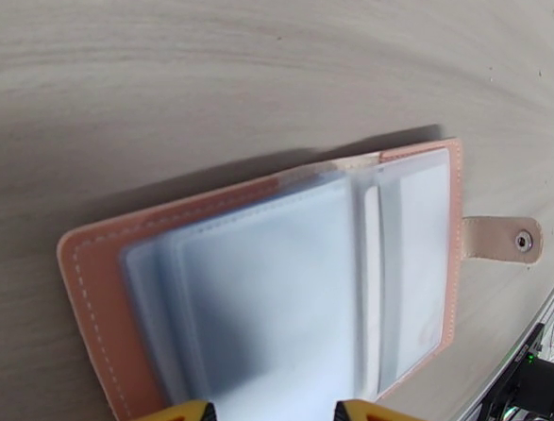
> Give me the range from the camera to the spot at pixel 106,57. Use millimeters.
Estimated at 77 mm.
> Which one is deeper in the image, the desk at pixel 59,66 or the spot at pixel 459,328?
The spot at pixel 459,328 sits farther back.
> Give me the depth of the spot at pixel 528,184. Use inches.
I'd say 11.1 in.
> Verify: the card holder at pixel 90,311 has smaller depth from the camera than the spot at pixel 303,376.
Yes.
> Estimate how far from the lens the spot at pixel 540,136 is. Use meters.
I'd say 0.302 m.
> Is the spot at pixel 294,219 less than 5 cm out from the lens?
No.
